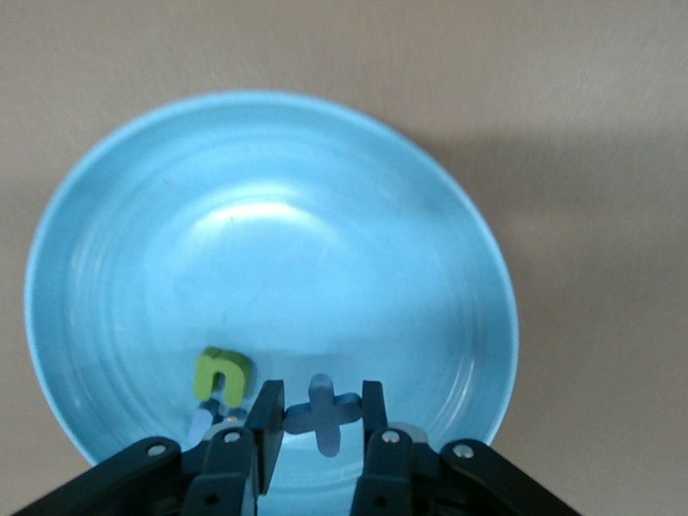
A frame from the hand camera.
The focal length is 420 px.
true distance the spot at (112,115) to the spot at (590,23) ... 7.6 inches
sensor-to-spot at (571,95) distance ... 6.4 inches
straight-line distance the spot at (436,106) to the spot at (571,95) ... 2.1 inches
